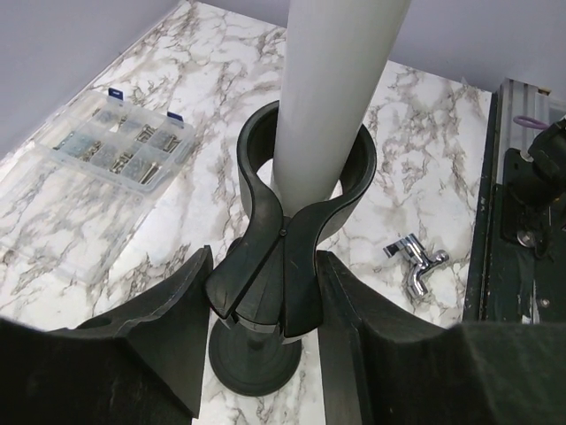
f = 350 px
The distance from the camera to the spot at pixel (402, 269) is 48.3 centimeters.
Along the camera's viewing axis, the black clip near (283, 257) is 12.6 centimeters out.
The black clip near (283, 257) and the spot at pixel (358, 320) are 5.3 centimeters apart.
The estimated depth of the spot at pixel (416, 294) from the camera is 45.0 centimeters.
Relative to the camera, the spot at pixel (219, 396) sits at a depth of 38.5 centimeters.
